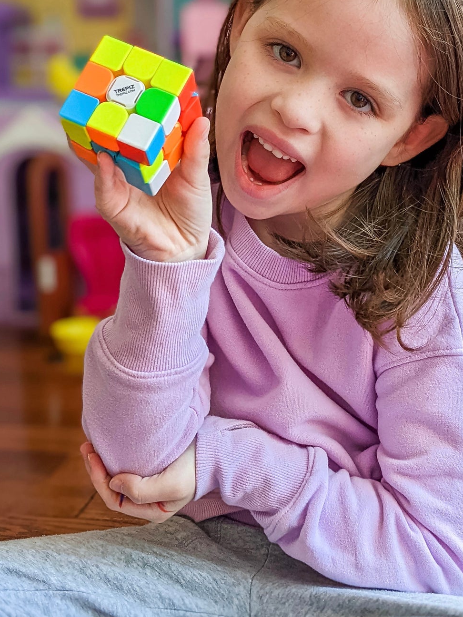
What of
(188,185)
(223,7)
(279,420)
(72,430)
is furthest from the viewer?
(223,7)

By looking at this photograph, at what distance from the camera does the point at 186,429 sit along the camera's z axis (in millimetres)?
721

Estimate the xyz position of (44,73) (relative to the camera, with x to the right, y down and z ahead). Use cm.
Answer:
(-49, -62, 239)

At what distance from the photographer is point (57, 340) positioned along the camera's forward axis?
1919 mm

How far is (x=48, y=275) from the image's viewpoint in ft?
6.51

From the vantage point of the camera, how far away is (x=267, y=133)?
0.70 metres

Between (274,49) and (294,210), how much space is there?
0.13m

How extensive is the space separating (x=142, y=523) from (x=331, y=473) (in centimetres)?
42

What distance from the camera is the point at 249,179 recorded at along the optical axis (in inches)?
28.6

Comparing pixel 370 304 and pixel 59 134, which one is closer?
pixel 370 304

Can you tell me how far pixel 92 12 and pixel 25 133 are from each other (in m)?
0.48

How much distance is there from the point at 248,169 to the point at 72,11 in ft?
5.98

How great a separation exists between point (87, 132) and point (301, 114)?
168mm

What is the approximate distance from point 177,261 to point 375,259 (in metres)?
0.20

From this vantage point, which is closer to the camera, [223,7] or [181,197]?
[181,197]

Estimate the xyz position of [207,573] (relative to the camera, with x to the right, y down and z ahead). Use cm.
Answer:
(-2, 22, 79)

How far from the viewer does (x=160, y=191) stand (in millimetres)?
668

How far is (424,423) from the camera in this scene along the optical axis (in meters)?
0.72

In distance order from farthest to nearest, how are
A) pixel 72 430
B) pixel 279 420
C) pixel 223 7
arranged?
pixel 223 7 → pixel 72 430 → pixel 279 420

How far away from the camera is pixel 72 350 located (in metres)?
1.90

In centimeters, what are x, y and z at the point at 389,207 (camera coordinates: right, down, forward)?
(14, -9, 80)

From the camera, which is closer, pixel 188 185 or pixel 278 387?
pixel 188 185

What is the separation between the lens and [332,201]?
2.60 feet
